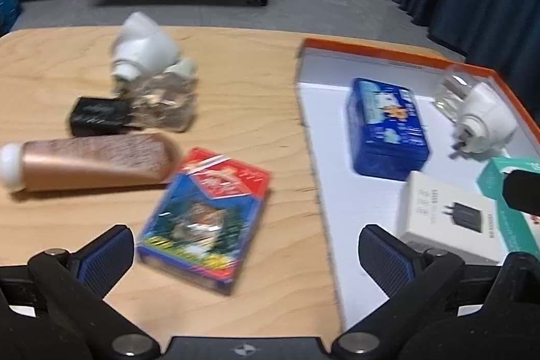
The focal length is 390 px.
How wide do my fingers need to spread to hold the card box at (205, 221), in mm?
I'd say 61 mm.
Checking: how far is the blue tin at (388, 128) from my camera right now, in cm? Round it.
It's 28 cm away.
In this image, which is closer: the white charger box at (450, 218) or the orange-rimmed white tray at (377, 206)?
I'd say the white charger box.
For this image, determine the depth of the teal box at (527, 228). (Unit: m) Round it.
That's 0.23 m.
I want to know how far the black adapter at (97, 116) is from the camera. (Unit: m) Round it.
Depth: 0.27 m.
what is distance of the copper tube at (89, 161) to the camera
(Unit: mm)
240 mm, roughly.
